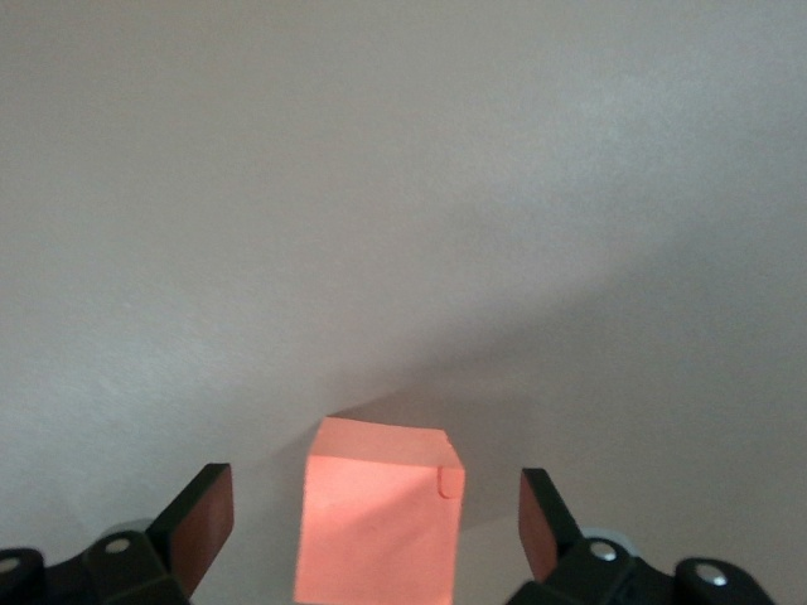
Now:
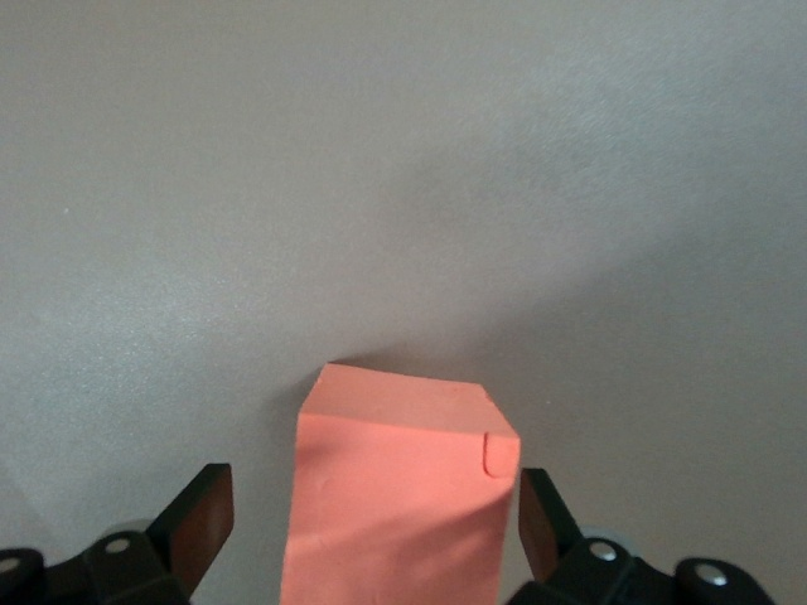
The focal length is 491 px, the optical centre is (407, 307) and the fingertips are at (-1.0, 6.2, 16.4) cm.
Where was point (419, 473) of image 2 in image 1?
[393, 497]
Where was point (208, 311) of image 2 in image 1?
[233, 375]
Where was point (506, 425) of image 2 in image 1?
[456, 460]
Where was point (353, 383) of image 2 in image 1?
[346, 432]
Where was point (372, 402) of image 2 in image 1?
[360, 445]
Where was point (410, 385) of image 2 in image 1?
[389, 431]
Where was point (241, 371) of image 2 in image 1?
[259, 423]
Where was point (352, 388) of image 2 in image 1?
[345, 435]
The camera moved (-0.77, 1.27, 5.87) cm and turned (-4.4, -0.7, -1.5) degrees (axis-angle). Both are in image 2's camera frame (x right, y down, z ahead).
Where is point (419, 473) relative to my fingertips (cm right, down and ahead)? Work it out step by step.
Match in image 1: (393, 497)
Lens distortion: small
Without the rotation = (393, 497) rotated by (4.4, 0.7, 1.5) degrees = (395, 454)
Disparity in x = 395 − 419 = -24 px
Pixels from centre = 395 − 407 = -12 px
Depth = (focal length × move right − pixels from centre × move ahead) / disparity = (491 × (-0.77) − (-12) × 5.87) / (-24) = (-378.07 − (-70.44)) / (-24) = -307.63 / (-24) = 12.8 cm
Right of the camera = (x − centre x) × depth / focal length = (419 − 407) × 12.8 / 491 = 0.3 cm
Down from the camera = (y − centre y) × depth / focal length = (473 − 307) × 12.8 / 491 = 4.3 cm
From the fingertips = (right, down, depth) − fingertips = (0.3, 4.3, 12.8) − (-1.0, 6.2, 16.4) = (1.3, -1.9, -3.6) cm
Between the fingers? no
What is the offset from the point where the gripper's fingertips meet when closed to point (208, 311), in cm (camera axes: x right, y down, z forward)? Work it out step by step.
Match in image 1: (233, 375)
Lens distortion: small
Without the rotation = (233, 375) rotated by (4.4, 0.7, 1.5) degrees = (240, 332)
Disparity in x = 240 − 208 = 32 px
Pixels from centre = 240 − 407 = -167 px
Depth = (focal length × move right − pixels from centre × move ahead) / disparity = (491 × (-0.77) − (-167) × 5.87) / 32 = (-378.07 − (-980.29)) / 32 = 602.22 / 32 = 18.8 cm
Right of the camera = (x − centre x) × depth / focal length = (208 − 407) × 18.8 / 491 = -7.6 cm
Down from the camera = (y − centre y) × depth / focal length = (311 − 307) × 18.8 / 491 = 0.2 cm
From the fingertips = (right, down, depth) − fingertips = (-7.6, 0.2, 18.8) − (-1.0, 6.2, 16.4) = (-6.6, -6.0, 2.4) cm
Between the fingers? no
